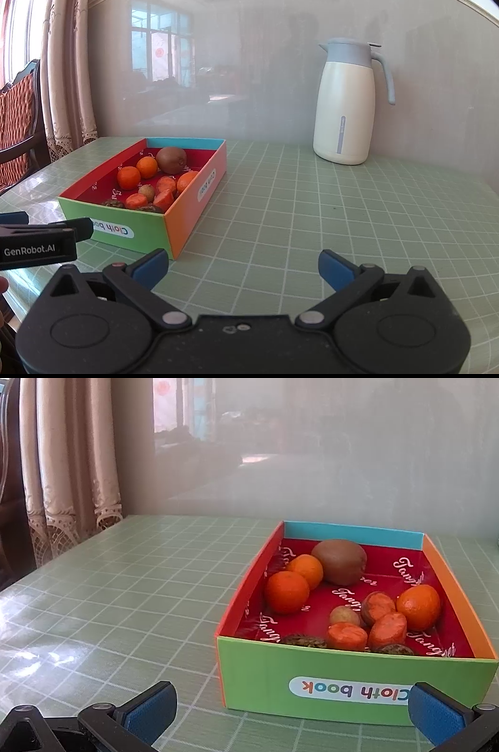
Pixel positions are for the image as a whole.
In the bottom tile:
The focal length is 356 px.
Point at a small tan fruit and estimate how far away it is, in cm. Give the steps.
Location: (344, 615)
Edge pixels: (329, 615), (359, 616)
Size in the image = sqrt((359 - 329)^2 + (616 - 615)^2) = 30 px
Physical size ≈ 2.6 cm
Distance = focal length * physical size / size in the image = 356 * 2.6 / 30 = 30.9 cm
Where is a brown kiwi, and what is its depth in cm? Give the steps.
Location: (339, 561)
Edge pixels: (317, 559), (366, 566)
Size in the image = sqrt((366 - 317)^2 + (566 - 559)^2) = 49 px
Physical size ≈ 5.1 cm
Distance = focal length * physical size / size in the image = 356 * 5.1 / 49 = 37.1 cm
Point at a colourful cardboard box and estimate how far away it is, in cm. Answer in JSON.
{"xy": [356, 680], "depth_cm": 19.4}
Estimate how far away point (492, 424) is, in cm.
48.2
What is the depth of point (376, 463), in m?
0.57
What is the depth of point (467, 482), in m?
0.54
